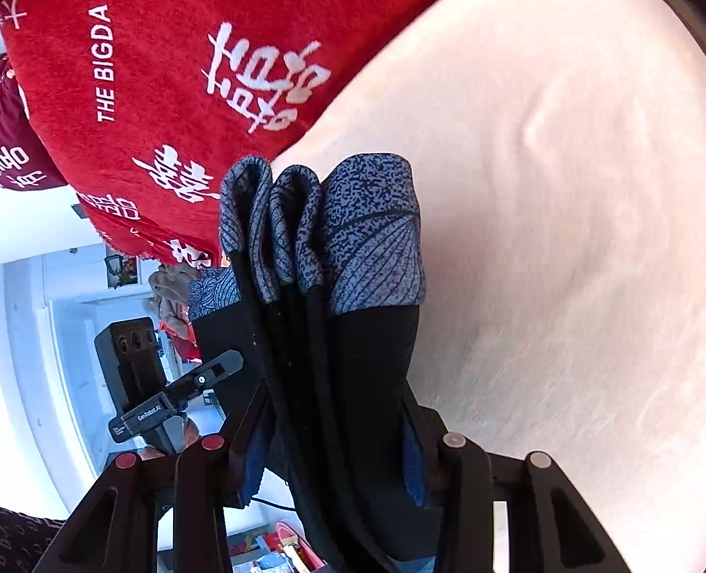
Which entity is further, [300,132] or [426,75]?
[300,132]

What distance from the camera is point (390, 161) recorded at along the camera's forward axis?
0.099 metres

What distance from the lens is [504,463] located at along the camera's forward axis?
0.229ft

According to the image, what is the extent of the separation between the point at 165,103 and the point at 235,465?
0.471 metres

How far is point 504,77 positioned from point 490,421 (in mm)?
220

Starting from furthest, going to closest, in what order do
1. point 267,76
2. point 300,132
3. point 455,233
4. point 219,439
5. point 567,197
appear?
point 300,132
point 267,76
point 455,233
point 567,197
point 219,439

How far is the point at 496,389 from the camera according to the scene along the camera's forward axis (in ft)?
0.525

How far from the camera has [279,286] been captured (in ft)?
0.322

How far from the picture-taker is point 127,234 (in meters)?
0.988

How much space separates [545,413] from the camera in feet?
0.429

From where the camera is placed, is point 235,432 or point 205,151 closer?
point 235,432

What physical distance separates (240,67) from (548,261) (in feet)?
1.040

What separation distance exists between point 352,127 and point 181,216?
24.81 inches

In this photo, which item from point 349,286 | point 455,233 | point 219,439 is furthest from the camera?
point 455,233

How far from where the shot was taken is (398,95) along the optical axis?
23.3cm

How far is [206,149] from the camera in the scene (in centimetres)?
41.8

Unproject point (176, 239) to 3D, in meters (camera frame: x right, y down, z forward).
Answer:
(-0.664, -0.190, 1.009)

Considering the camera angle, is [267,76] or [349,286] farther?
[267,76]

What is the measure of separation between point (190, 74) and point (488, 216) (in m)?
0.366

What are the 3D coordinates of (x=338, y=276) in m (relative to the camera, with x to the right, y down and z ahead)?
(-0.004, -0.003, 0.097)

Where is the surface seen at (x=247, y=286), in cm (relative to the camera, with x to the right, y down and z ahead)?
(-3.5, 0.0, 9.7)

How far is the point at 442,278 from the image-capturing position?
20.4 cm

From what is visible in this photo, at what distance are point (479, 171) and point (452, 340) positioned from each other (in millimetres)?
113
